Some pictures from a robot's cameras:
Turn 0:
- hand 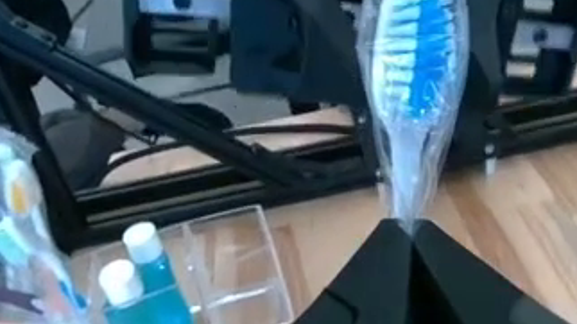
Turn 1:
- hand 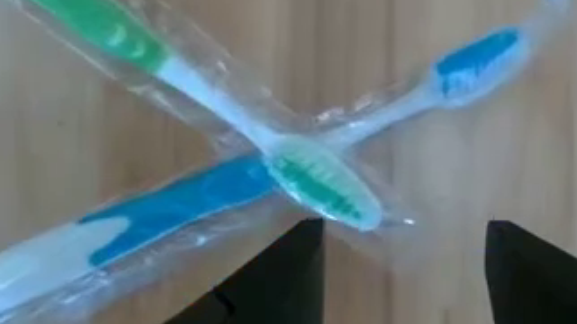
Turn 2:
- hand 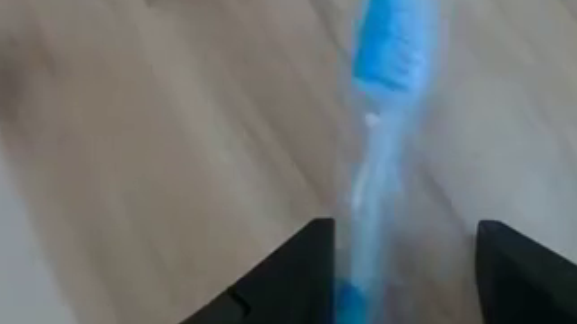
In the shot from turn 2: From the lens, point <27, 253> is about 13.0 centimetres away.
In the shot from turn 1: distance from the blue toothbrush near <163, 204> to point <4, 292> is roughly 4.4 centimetres
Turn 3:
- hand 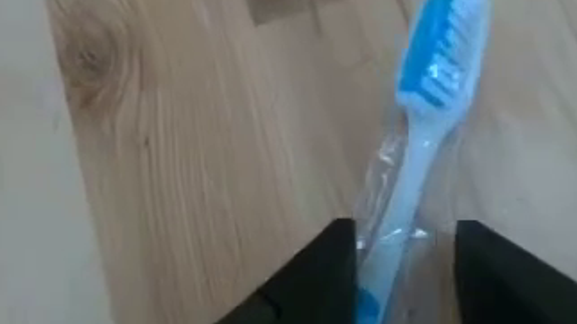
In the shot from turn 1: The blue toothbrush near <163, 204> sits 14.9 centimetres from the camera.
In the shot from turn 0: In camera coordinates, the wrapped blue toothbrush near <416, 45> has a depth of 10.0 centimetres.
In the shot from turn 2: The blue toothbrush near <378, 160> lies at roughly 11.9 centimetres from the camera.
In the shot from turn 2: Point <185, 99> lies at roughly 13.1 centimetres from the camera.
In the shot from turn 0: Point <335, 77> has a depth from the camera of 16.4 centimetres.
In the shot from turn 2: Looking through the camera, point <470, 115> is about 11.7 centimetres away.
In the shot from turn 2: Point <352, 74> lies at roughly 12.5 centimetres from the camera.
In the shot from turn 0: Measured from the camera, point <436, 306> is 7.9 centimetres away.
